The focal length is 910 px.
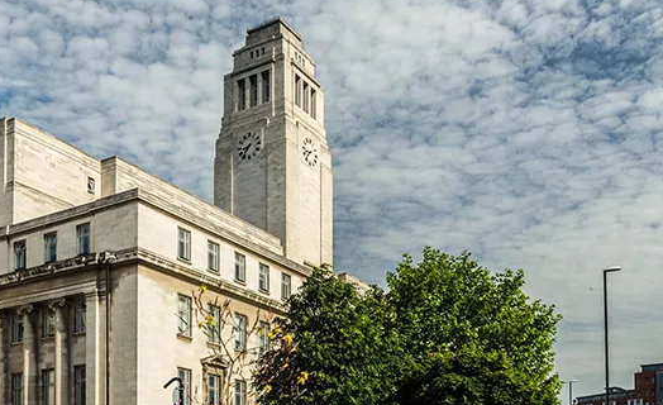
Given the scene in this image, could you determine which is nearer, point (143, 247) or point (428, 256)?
point (143, 247)

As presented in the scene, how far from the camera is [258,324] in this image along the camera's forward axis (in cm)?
5930

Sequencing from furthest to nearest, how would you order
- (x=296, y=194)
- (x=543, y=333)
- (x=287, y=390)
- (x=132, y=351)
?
1. (x=296, y=194)
2. (x=543, y=333)
3. (x=132, y=351)
4. (x=287, y=390)

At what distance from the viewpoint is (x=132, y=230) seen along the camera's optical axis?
4934cm

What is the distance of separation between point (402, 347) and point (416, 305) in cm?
953

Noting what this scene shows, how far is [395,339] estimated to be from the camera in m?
42.8

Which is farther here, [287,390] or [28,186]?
[28,186]

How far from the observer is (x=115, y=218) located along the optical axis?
165ft

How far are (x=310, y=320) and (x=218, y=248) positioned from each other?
19482 millimetres

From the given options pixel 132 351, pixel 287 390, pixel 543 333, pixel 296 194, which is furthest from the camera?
pixel 296 194

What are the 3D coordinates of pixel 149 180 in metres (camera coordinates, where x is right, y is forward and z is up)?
(-13.45, 67.08, 1.64)

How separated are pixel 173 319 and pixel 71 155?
18423mm

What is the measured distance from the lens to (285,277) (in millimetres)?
64798

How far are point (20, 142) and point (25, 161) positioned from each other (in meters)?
1.30

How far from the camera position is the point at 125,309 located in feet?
159

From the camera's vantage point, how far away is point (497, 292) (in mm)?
58630

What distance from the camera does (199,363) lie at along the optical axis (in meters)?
52.7

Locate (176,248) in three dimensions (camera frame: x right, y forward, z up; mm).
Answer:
(-8962, 52264, -2672)

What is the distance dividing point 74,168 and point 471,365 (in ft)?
109

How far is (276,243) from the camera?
75338 millimetres

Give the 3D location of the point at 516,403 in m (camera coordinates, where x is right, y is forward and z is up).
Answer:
(8.78, 43.01, -9.51)

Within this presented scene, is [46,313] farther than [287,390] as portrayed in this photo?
Yes

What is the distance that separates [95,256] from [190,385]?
9142 mm
